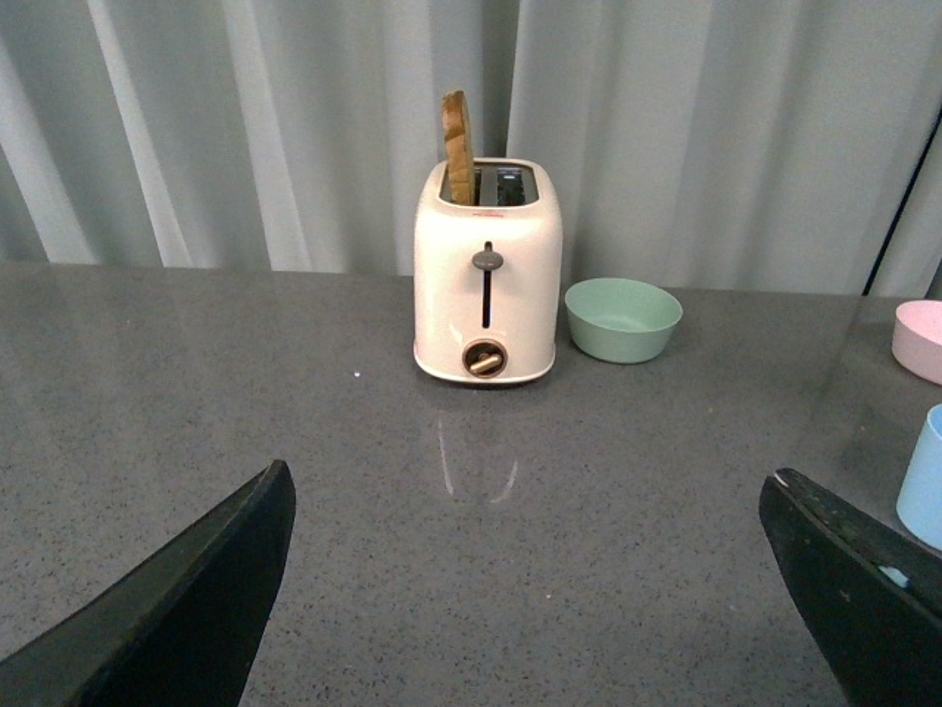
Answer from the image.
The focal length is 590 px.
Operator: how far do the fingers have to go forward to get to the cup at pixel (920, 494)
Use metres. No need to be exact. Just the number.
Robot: 0.23
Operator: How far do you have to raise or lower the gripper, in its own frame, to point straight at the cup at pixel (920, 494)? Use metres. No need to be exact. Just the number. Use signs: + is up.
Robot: -0.21
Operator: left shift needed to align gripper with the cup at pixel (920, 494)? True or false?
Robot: false
